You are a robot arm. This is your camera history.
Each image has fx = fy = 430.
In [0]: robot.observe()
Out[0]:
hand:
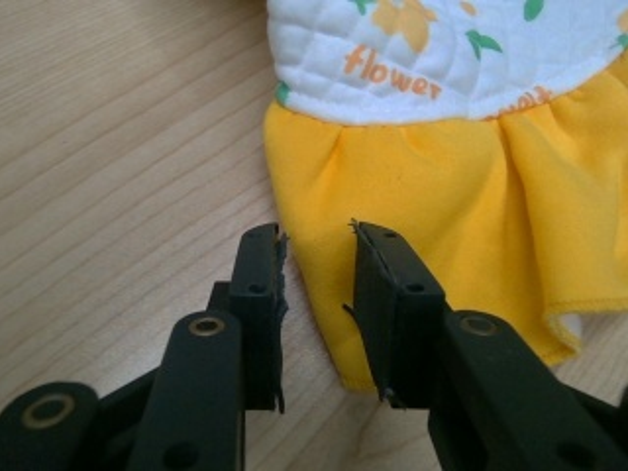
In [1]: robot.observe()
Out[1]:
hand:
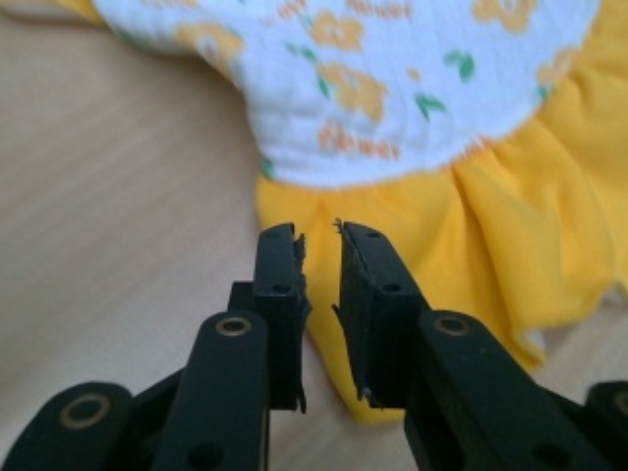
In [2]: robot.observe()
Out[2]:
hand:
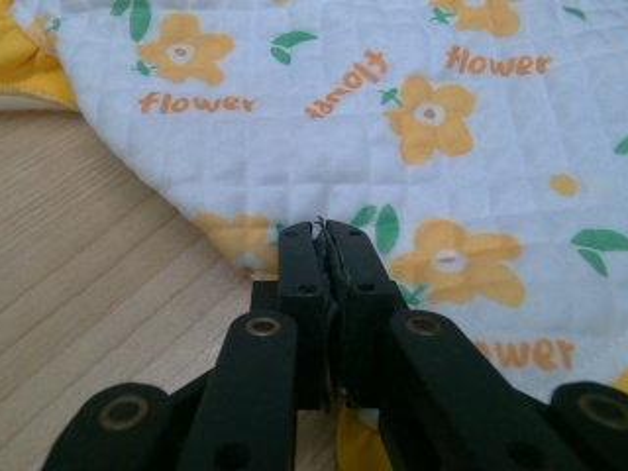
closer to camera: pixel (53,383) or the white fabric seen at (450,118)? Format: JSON {"estimate": "pixel (53,383)"}
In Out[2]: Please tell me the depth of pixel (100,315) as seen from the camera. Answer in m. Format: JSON {"estimate_m": 0.111}
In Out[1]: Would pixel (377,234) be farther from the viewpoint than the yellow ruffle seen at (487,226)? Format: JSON {"estimate": false}
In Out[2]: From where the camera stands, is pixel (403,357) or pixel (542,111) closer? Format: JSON {"estimate": "pixel (403,357)"}
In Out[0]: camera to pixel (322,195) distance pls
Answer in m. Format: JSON {"estimate_m": 0.105}
